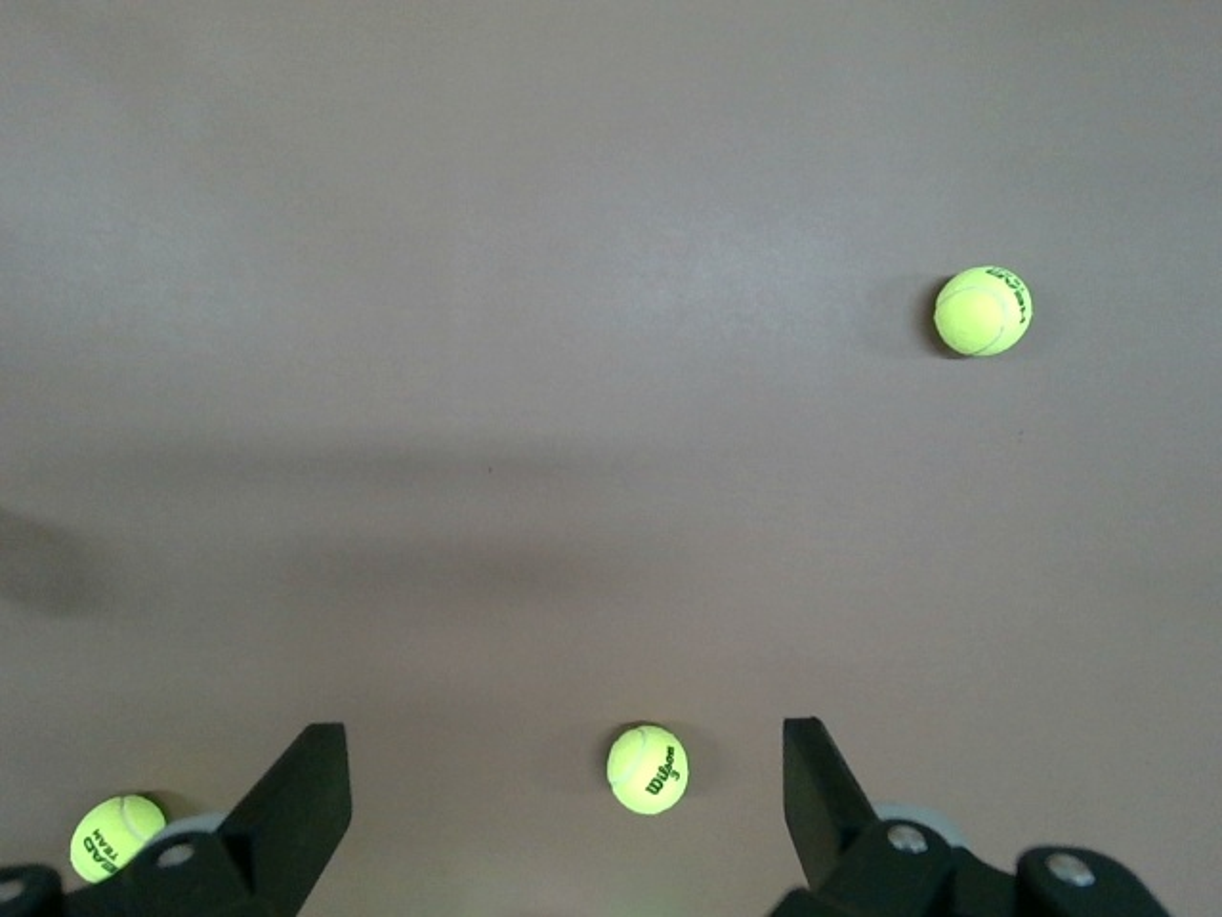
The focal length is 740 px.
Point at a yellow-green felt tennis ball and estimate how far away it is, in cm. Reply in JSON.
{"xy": [982, 314], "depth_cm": 53.1}
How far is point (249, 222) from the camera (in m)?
0.584
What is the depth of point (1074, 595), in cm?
61.9
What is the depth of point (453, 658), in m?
0.637
